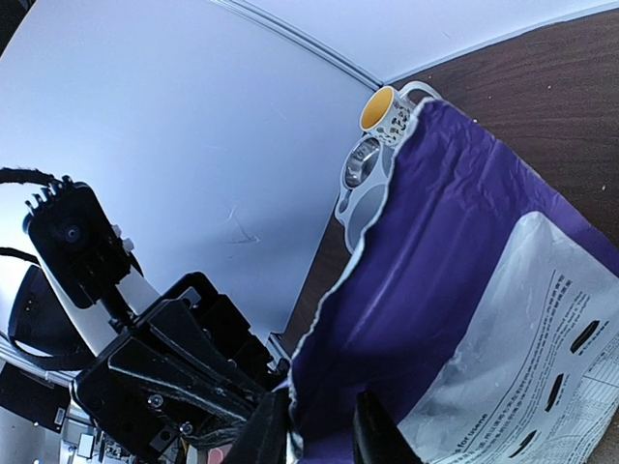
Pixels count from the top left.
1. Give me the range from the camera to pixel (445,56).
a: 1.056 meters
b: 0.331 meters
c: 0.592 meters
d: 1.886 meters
c
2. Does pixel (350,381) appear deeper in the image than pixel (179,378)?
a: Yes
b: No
b
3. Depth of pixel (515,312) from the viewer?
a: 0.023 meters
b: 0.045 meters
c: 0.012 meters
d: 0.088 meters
d
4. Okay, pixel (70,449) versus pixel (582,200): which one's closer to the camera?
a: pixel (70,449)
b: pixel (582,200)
b
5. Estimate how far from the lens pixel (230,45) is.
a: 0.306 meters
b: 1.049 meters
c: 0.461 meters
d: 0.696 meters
d
